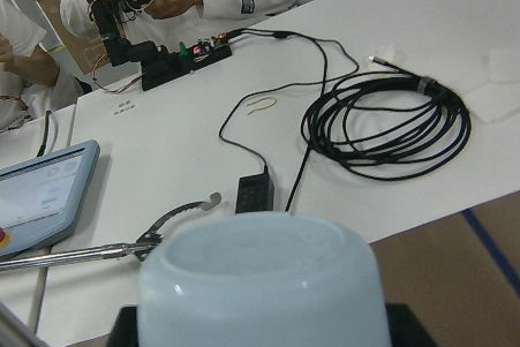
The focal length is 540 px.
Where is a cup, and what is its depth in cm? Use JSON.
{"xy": [261, 311], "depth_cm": 10.3}
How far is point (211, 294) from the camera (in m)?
0.11
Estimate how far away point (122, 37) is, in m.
1.10
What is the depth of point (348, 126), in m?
0.79
